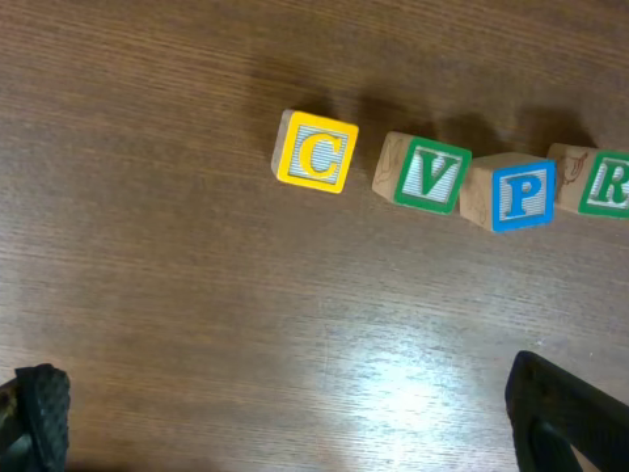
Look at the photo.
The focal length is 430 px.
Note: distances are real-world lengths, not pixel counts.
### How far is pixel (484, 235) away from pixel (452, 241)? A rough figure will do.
2 cm

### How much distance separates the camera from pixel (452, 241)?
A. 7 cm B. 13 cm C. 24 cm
C.

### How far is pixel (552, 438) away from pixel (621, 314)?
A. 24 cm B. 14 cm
A.

